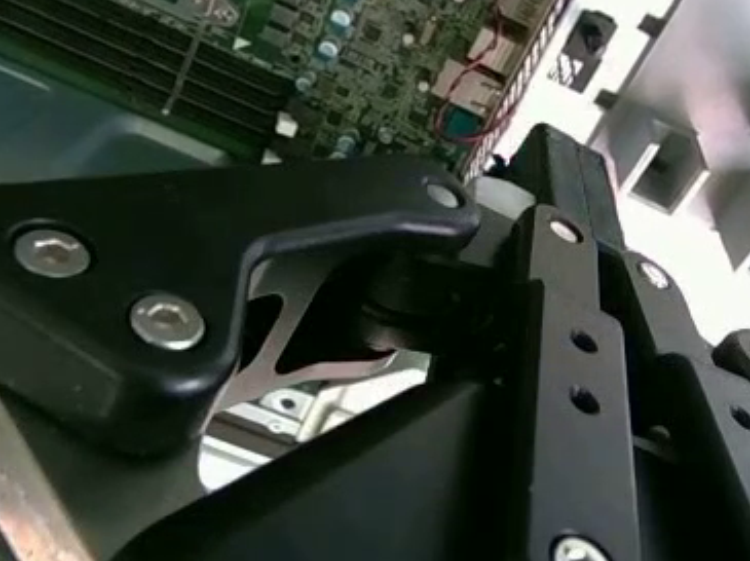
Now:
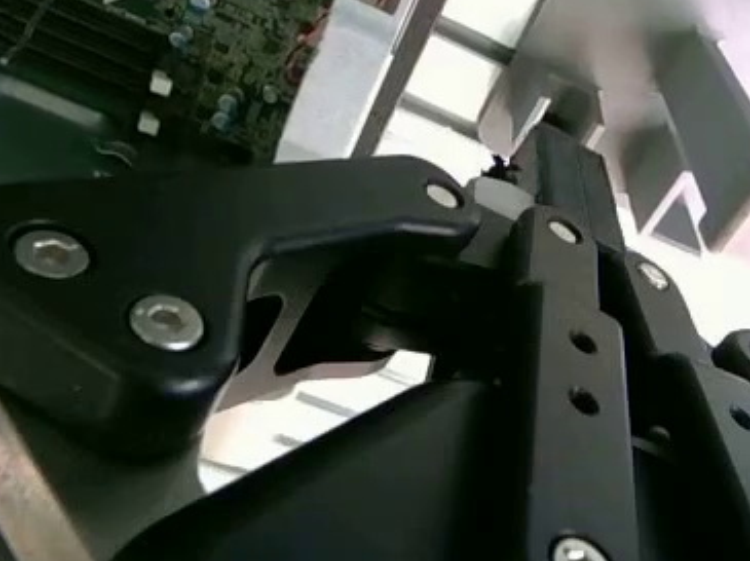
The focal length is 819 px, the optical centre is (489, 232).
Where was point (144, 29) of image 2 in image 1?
[271, 74]
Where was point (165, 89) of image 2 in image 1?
[290, 131]
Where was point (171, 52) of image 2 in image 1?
[296, 96]
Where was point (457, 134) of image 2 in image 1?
hidden
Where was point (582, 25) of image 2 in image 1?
[682, 72]
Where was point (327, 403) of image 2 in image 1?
hidden
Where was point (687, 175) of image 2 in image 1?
out of view
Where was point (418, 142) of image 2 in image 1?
hidden
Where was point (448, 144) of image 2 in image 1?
hidden
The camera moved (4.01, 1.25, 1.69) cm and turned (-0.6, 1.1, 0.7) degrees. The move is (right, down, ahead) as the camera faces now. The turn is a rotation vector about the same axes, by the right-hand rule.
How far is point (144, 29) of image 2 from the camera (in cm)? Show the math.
Match in image 1: (271, 74)
Lens distortion: small
Without the rotation = (271, 74) rotated by (0.6, -1.1, -0.7) degrees = (252, 67)
Shift in x = 252 − 144 = 108 px
Pixels from centre = 252 − 489 = -237 px
Depth = (focal length × move right − pixels from centre × move ahead) / shift = (819 × 4.01 − (-237) × 1.69) / 108 = (3284.19 − (-400.53)) / 108 = 3684.72 / 108 = 34.1 cm
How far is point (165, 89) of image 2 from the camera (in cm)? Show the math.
Match in image 1: (290, 131)
Lens distortion: small
Without the rotation = (290, 131) rotated by (0.6, -1.1, -0.7) degrees = (272, 124)
Shift in x = 272 − 165 = 107 px
Pixels from centre = 272 − 489 = -217 px
Depth = (focal length × move right − pixels from centre × move ahead) / shift = (819 × 4.01 − (-217) × 1.69) / 107 = (3284.19 − (-366.73)) / 107 = 3650.92 / 107 = 34.1 cm
